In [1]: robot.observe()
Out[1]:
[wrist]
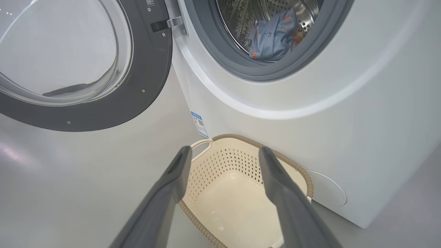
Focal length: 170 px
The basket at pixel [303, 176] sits 32.1 cm from the camera.
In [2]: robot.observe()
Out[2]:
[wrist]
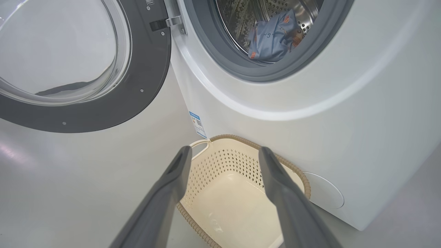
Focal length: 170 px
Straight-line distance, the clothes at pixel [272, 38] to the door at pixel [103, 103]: 42.6 cm.
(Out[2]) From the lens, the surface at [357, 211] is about 28.7 cm away.
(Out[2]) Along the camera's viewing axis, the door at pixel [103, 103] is 41.5 cm out.
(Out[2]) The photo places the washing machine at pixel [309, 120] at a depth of 26.6 cm.
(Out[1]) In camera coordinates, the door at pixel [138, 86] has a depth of 42.8 cm.
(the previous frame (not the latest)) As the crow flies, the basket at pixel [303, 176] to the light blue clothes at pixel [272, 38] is 28.8 cm.
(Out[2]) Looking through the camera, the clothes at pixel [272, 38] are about 34.8 cm away.
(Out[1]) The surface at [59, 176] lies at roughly 67.2 cm from the camera.
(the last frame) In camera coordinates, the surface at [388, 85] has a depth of 17.0 cm.
